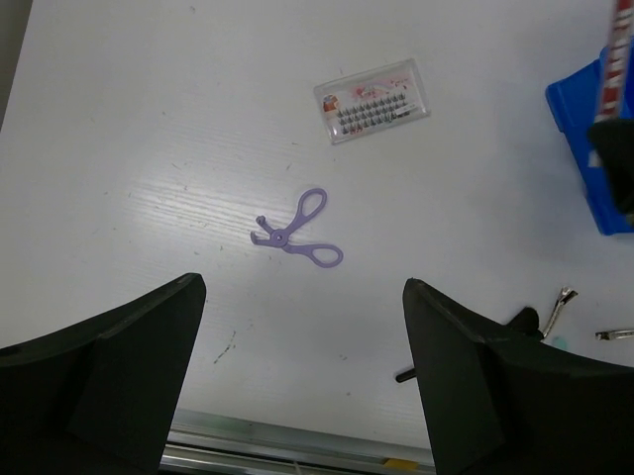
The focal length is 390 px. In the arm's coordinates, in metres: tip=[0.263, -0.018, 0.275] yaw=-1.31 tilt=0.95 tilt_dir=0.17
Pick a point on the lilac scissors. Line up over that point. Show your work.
Lilac scissors: pixel (280, 237)
Going straight down, the gripper lands at: (280, 272)
Offset right in the image: about 0.001 m
Offset up in the image: about 0.037 m
Image right, in the arm's axes = (cos(yaw), sin(yaw)) = (cos(-1.31), sin(-1.31)) = (0.258, -0.966)
Image up, in the arm's axes = (-sin(yaw), cos(yaw)) = (0.966, 0.258)
Move = offset right * image right + offset up * image up = 0.001 * (0.258, -0.966) + 0.037 * (0.966, 0.258) = (0.036, 0.009) m
Goal = tip + move = (0.263, -0.018) + (0.036, 0.009) = (0.299, -0.009) m
Distance to move = sqrt(0.036^2 + 0.009^2) = 0.037 m
Lined up before moving (within 0.02 m)? 0.037 >= 0.02, so no
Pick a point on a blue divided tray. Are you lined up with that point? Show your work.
Blue divided tray: pixel (573, 96)
Going straight down, the gripper lands at: (280, 272)
Offset right in the image: about 0.313 m
Offset up in the image: about 0.192 m
Image right, in the arm's axes = (cos(yaw), sin(yaw)) = (cos(-1.31), sin(-1.31)) = (0.258, -0.966)
Image up, in the arm's axes = (-sin(yaw), cos(yaw)) = (0.966, 0.258)
Move = offset right * image right + offset up * image up = 0.313 * (0.258, -0.966) + 0.192 * (0.966, 0.258) = (0.266, -0.253) m
Goal = tip + move = (0.263, -0.018) + (0.266, -0.253) = (0.529, -0.271) m
Distance to move = sqrt(0.266^2 + (-0.253)^2) = 0.367 m
Lined up (within 0.02 m)? 0.367 >= 0.02, so no
